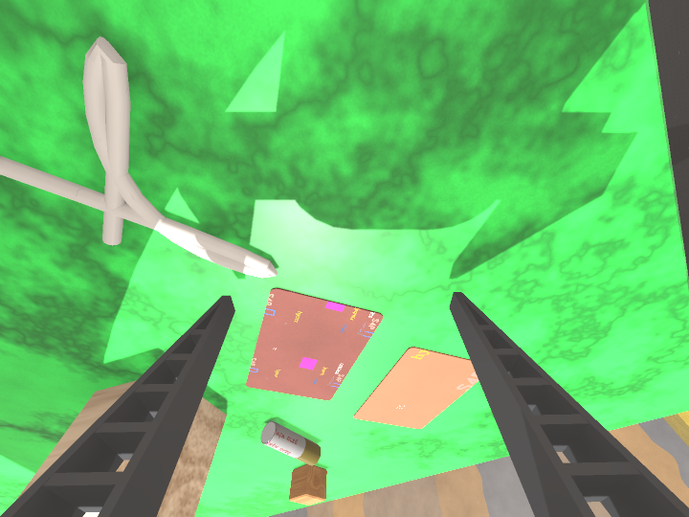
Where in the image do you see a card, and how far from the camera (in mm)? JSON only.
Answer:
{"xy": [308, 344], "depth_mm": 145}

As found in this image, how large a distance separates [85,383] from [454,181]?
0.754 ft

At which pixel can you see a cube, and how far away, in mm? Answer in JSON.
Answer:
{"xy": [308, 484], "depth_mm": 236}

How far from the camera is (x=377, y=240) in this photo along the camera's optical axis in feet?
0.354

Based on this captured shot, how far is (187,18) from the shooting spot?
0.226 ft

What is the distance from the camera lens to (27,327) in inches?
5.43

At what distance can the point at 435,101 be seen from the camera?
3.14 inches

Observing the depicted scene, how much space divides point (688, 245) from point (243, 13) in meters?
1.956

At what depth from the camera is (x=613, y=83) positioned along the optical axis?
0.077m

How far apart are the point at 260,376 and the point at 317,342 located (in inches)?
1.86

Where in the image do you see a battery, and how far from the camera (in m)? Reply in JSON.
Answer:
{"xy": [290, 443], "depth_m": 0.196}

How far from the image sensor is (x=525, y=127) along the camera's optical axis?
0.276ft

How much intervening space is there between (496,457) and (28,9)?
35.5 cm

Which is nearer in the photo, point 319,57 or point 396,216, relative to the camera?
point 319,57

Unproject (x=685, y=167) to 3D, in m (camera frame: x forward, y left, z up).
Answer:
(1.038, -1.266, 0.339)

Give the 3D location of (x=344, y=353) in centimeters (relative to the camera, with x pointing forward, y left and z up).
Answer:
(15.0, 0.0, -5.1)

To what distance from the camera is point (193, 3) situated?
0.067m

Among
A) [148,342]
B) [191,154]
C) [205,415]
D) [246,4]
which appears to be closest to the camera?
[246,4]

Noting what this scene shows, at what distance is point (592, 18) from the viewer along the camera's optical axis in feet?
0.227

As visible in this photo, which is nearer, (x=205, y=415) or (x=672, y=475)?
(x=205, y=415)
